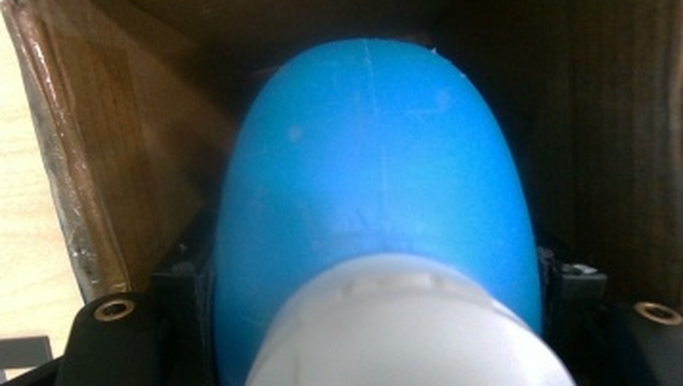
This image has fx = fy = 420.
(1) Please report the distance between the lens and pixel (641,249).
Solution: Depth: 6.5 centimetres.
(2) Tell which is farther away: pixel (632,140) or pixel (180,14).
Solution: Pixel (180,14) sits farther back.
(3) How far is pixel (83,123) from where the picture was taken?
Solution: 7.0 centimetres.
